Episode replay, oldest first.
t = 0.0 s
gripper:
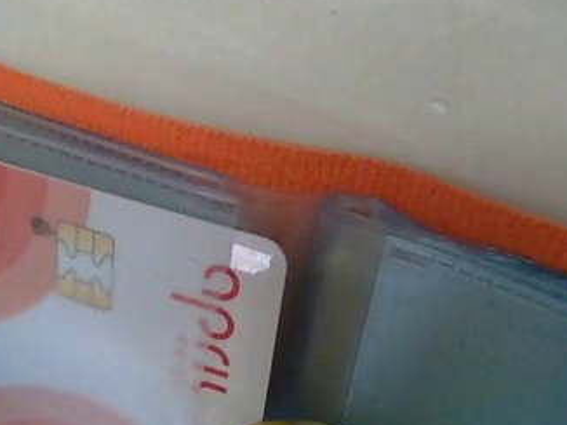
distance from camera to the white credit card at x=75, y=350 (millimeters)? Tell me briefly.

The depth is 97 mm.

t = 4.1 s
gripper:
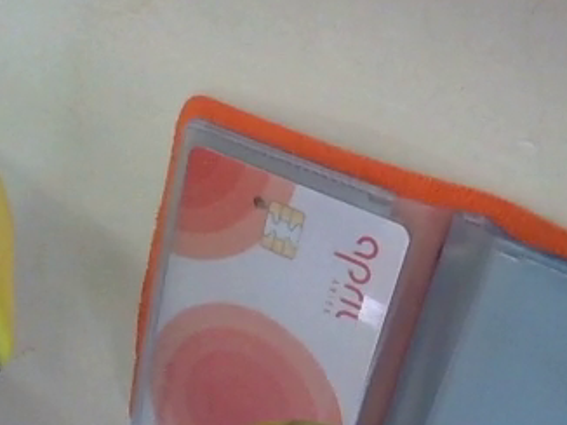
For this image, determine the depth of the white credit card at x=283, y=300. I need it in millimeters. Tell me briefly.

Roughly 150 mm from the viewpoint.

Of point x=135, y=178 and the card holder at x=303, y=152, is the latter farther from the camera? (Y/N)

N.

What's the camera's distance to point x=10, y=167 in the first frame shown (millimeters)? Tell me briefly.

Point x=10, y=167 in the first frame shown sits about 92 mm away.

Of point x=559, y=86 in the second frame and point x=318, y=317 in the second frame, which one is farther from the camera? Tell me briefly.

Probably point x=318, y=317 in the second frame.

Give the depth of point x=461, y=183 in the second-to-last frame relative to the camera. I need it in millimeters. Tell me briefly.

Point x=461, y=183 in the second-to-last frame sits about 81 mm away.

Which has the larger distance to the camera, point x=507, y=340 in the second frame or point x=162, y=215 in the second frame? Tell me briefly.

Point x=162, y=215 in the second frame is the more distant one.

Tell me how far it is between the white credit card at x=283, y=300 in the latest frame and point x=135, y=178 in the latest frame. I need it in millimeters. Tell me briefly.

Around 56 mm.

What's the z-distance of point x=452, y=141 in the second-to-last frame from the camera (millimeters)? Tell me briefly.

About 80 mm.

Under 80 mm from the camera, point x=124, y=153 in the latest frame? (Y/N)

N.

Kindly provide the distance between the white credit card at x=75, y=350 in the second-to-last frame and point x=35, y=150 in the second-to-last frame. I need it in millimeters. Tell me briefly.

About 29 mm apart.

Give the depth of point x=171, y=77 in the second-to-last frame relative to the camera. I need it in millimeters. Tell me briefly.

Roughly 95 mm from the viewpoint.

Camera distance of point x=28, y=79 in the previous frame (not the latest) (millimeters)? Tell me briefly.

Estimated at 105 mm.

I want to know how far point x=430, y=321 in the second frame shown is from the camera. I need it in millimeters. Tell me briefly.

That's 137 mm.

